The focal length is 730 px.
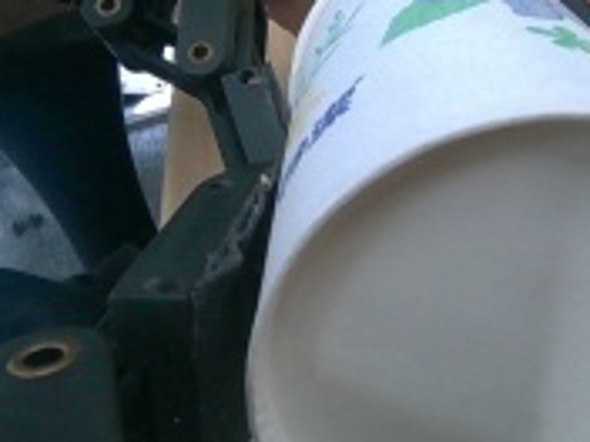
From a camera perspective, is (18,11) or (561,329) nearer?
(561,329)

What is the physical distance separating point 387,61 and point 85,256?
533 mm

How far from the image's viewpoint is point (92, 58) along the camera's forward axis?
44.3 cm

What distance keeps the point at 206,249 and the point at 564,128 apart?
4.0 centimetres

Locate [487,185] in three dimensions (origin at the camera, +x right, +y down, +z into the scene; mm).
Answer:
(18, -3, 65)

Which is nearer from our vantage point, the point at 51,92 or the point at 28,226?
the point at 51,92

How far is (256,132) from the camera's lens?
0.134 metres

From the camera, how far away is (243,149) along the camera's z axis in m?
0.136

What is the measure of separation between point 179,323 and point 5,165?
4.999 feet

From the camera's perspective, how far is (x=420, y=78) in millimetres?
71

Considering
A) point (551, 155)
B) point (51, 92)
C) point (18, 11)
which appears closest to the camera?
point (551, 155)

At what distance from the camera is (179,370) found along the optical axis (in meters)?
0.074

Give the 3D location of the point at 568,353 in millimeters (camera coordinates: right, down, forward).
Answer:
(28, 13, 71)

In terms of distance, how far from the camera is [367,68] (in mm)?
81

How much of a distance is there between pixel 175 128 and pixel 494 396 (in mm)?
308

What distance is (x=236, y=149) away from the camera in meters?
0.139

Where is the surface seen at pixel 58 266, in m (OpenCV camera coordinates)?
(-0.375, 0.071, 1.279)

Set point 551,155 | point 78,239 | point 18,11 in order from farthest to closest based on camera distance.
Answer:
point 78,239
point 18,11
point 551,155

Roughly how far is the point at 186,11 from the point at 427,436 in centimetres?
10.2

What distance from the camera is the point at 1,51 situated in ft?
1.436

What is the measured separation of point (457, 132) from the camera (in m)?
0.061

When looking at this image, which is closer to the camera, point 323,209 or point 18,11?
point 323,209

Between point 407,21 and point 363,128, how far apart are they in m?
0.022
